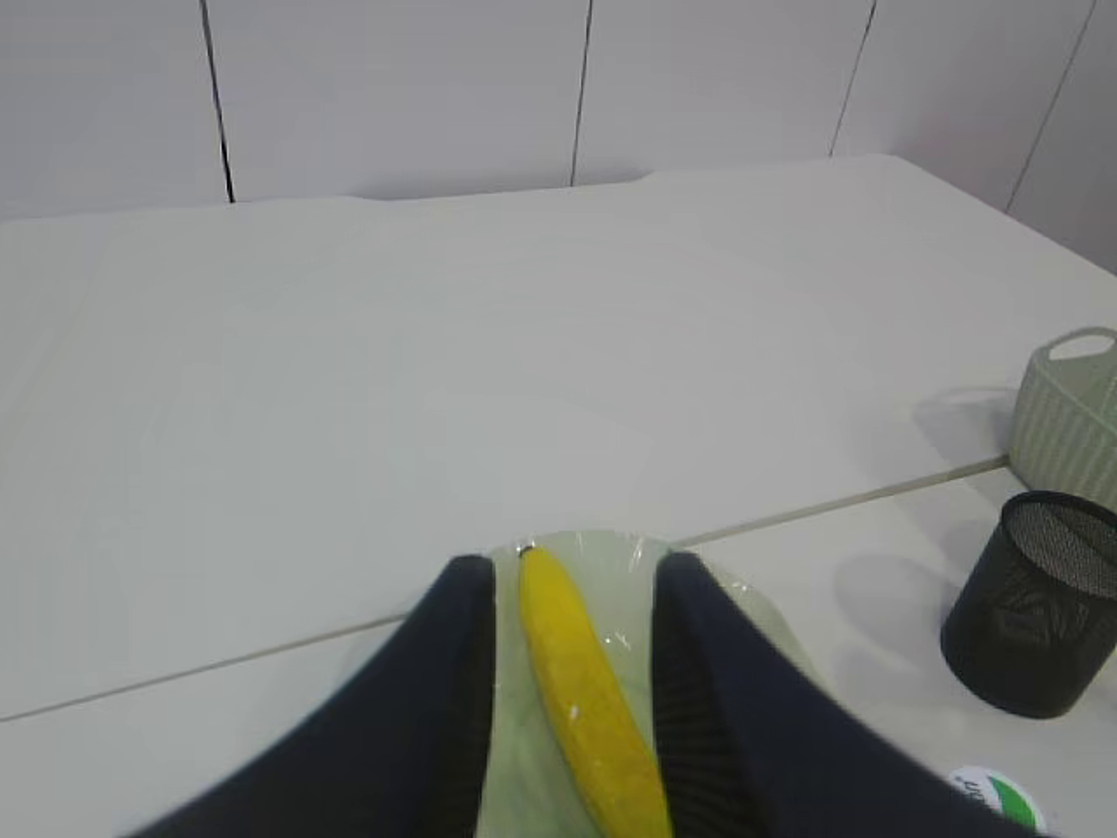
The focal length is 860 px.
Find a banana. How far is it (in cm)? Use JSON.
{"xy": [615, 769], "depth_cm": 40.6}
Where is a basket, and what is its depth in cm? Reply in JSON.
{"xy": [1065, 428], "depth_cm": 61.4}
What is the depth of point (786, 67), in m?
1.104
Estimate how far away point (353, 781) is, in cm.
6.7
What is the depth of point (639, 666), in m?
0.495
